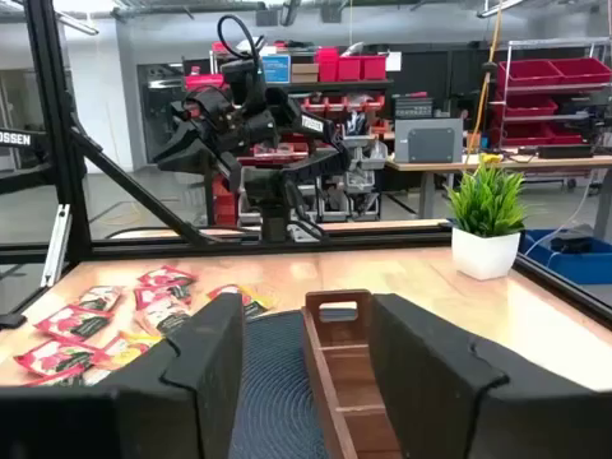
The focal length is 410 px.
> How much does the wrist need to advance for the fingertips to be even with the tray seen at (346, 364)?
Around 20.5 centimeters to go.
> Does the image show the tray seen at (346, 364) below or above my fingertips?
The tray seen at (346, 364) appears below the fingertips in the image.
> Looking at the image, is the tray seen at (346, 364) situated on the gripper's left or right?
Easy: right.
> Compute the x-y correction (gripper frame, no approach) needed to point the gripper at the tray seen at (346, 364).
Move the gripper 6.1 centimeters to the right and 18.2 centimeters down.
